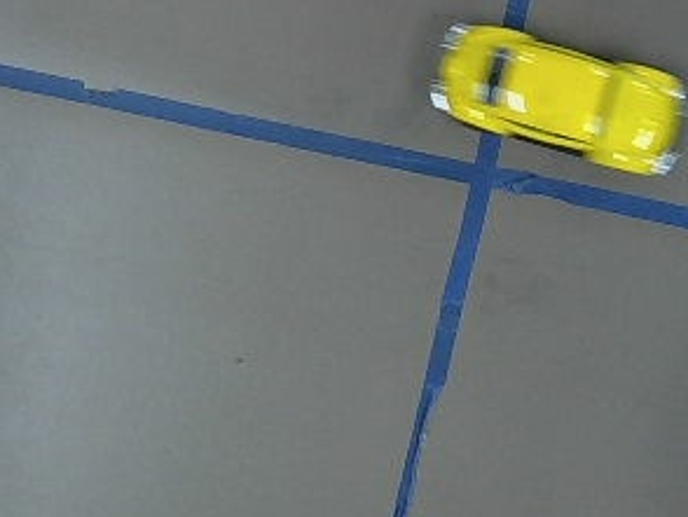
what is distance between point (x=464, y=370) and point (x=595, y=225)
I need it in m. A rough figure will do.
0.09 metres.
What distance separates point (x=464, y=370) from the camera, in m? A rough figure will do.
0.52 metres.
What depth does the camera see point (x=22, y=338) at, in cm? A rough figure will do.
52 centimetres.
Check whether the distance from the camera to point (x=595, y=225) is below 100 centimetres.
Yes.
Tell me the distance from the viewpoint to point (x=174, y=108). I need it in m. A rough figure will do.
0.51 metres.
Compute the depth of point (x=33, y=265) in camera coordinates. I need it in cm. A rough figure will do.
52 centimetres.
